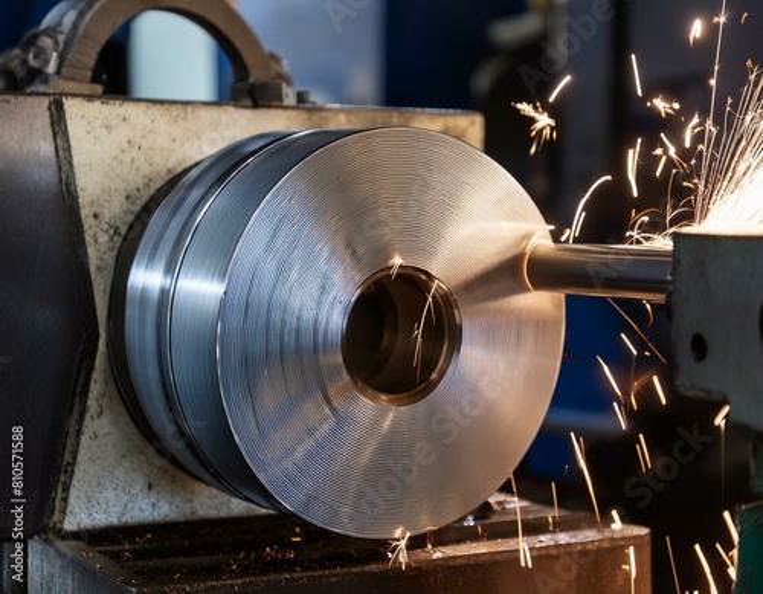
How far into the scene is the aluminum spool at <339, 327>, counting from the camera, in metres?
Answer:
The camera is 0.914 m from the aluminum spool at <339, 327>.
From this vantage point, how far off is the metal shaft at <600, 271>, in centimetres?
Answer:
The camera is 92.3 cm from the metal shaft at <600, 271>.
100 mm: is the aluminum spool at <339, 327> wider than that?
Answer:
Yep
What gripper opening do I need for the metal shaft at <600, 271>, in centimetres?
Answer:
I'd estimate 2.4 cm.
